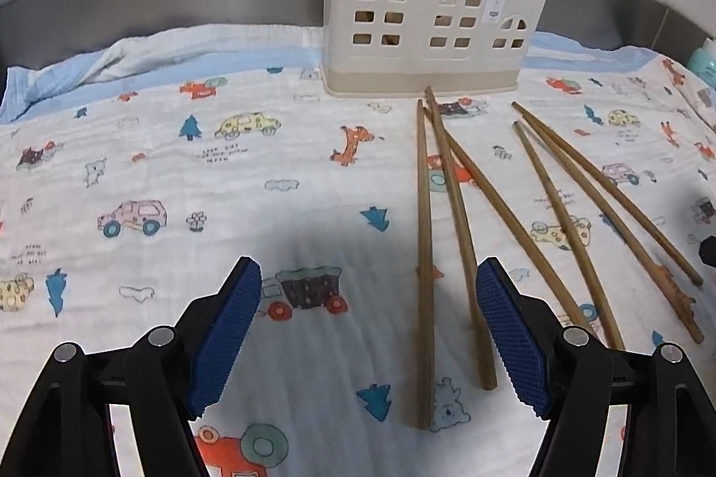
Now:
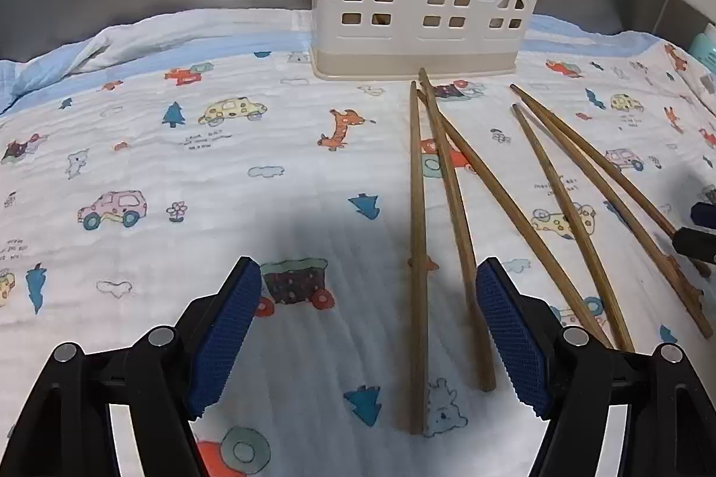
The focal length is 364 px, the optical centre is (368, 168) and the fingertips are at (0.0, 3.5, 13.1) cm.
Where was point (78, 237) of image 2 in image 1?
[98, 244]
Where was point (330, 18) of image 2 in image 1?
[341, 38]
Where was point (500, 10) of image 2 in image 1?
[503, 31]
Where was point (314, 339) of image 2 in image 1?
[328, 341]
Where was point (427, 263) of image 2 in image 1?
[433, 271]
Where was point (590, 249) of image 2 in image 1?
[585, 259]
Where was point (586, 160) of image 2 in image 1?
[582, 175]
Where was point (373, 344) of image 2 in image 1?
[383, 346]
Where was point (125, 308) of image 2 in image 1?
[148, 312]
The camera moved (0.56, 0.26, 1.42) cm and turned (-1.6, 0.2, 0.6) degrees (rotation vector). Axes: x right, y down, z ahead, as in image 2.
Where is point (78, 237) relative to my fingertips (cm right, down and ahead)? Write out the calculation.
Match in image 1: (98, 244)
Lens distortion: too large to triangulate
Depth by eye ≈ 16.2 cm
Right of the camera ≈ -17.2 cm
Down from the camera ≈ 4.1 cm
From the fingertips = (right, down, depth) - fingertips = (-17.2, 4.1, 16.2) - (0.0, 3.5, 13.1) = (-17.2, 0.6, 3.1) cm
Would the fingertips close on that exact spot? no
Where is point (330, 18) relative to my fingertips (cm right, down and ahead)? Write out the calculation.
Match in image 1: (341, 38)
Lens distortion: small
Without the rotation = (341, 38) rotated by (1.6, -0.2, -0.6) degrees = (338, 27)
Shift in y = 27 - 18 = 9 px, too small to triangulate
Depth by eye ≈ 24.8 cm
Right of the camera ≈ -2.8 cm
Down from the camera ≈ -11.0 cm
From the fingertips = (right, down, depth) - fingertips = (-2.8, -11.0, 24.8) - (0.0, 3.5, 13.1) = (-2.8, -14.5, 11.7) cm
Would the fingertips close on that exact spot? no
